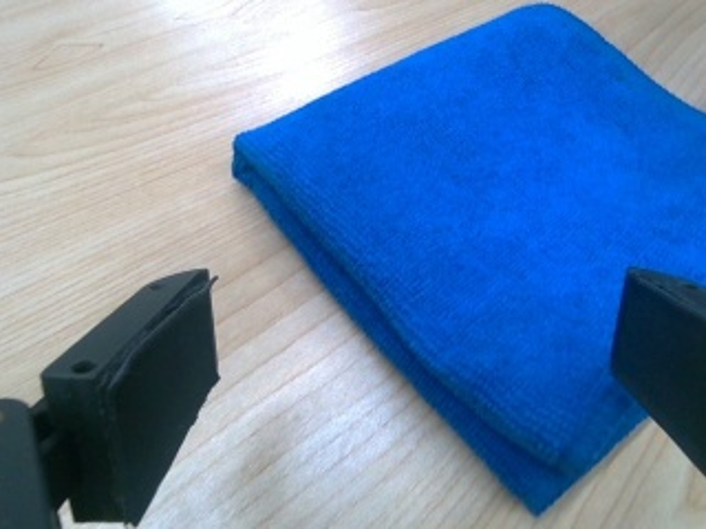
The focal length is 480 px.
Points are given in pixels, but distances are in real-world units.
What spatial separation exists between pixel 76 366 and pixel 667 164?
0.18 meters

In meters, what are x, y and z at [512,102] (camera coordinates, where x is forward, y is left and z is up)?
(0.174, -0.059, 0.060)

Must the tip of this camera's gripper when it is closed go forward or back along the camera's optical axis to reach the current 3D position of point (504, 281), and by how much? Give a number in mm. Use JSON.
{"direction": "forward", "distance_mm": 22}

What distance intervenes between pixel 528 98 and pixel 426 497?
140 mm

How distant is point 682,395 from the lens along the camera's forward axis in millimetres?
76

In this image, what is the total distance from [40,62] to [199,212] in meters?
0.12

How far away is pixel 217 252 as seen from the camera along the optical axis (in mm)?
162

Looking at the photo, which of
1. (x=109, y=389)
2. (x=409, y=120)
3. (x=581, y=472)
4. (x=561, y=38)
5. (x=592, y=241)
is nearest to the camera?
(x=109, y=389)

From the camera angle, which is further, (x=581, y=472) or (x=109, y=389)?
(x=581, y=472)

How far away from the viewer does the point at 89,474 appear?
0.216ft

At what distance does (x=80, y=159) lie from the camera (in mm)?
186

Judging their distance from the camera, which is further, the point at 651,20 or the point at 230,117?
the point at 651,20

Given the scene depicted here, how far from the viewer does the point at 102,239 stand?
0.541ft

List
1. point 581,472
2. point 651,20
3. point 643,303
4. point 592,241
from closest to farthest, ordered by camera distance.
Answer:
point 643,303, point 581,472, point 592,241, point 651,20

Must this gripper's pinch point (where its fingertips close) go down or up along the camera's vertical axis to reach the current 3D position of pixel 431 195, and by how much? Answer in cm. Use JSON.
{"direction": "up", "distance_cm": 2.9}

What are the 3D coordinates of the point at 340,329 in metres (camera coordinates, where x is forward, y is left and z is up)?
(0.147, 0.004, -0.020)

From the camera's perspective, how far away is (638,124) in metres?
0.17

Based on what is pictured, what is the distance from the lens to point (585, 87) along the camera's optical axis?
0.588ft

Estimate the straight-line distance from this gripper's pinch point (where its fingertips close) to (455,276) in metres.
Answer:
0.03

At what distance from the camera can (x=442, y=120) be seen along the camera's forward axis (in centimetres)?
16.8

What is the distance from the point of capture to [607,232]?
0.480 feet

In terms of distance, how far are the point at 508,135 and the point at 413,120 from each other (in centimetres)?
3.4

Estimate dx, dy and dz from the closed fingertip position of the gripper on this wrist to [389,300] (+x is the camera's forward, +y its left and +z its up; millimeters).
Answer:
(18, 2, -2)

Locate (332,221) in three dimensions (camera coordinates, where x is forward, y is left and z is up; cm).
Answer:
(14.4, 0.6, 1.3)

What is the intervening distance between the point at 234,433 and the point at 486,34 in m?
0.17

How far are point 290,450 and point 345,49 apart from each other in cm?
18.1

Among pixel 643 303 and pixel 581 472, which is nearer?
pixel 643 303
